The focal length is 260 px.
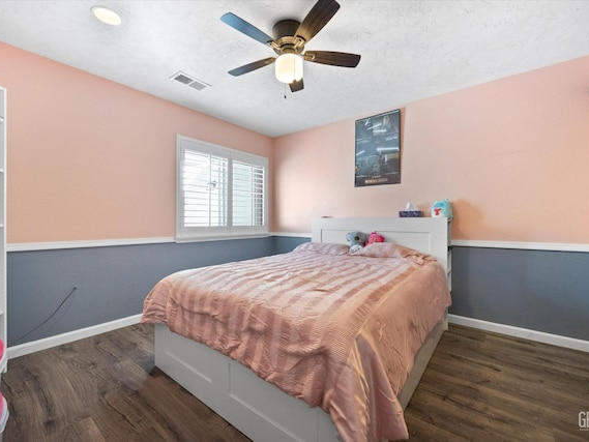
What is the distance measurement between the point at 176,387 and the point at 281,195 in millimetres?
3264

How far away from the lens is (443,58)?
236cm

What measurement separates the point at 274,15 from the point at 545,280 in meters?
3.23

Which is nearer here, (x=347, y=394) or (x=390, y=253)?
(x=347, y=394)

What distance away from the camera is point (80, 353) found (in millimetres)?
2191

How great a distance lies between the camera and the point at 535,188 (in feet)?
8.40

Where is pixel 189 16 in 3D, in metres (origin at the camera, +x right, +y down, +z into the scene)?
(-0.73, -1.44, 1.83)

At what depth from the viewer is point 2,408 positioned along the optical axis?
123cm

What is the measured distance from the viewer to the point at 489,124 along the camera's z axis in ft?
9.10

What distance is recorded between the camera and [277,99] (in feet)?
10.3

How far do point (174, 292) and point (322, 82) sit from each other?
2414mm

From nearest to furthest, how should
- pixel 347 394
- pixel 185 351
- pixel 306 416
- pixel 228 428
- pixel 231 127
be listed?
pixel 347 394 → pixel 306 416 → pixel 228 428 → pixel 185 351 → pixel 231 127

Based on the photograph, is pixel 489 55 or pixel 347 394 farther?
pixel 489 55

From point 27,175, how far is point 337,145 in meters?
3.42

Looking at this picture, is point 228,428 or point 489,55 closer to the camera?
point 228,428

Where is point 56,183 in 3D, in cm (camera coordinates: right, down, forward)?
(-216, -34, 234)

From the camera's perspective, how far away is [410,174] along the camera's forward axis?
128 inches

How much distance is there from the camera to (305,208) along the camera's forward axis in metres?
4.24

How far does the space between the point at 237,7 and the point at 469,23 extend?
165 centimetres

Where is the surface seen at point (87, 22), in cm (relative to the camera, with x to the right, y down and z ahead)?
(-151, -145, 188)

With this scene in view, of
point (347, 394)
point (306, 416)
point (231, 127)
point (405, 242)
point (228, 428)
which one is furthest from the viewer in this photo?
point (231, 127)

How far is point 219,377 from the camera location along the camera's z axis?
1551mm

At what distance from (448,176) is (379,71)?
138cm
